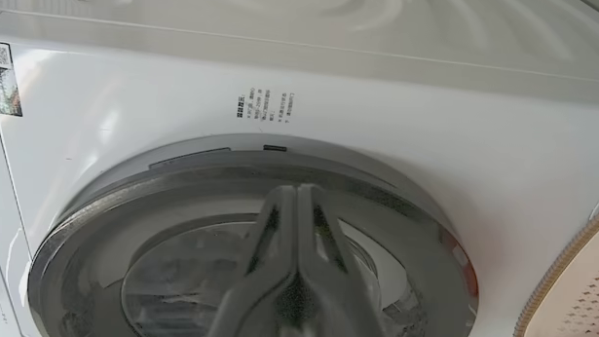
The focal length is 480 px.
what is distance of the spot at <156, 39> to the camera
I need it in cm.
40.6 cm.

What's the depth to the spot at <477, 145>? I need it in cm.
44.6 cm.

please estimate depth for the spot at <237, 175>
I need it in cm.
39.9 cm.

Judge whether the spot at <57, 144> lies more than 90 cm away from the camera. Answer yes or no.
No.

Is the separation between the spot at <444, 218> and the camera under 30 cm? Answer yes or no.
No.

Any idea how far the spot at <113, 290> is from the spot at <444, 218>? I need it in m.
0.363 m.

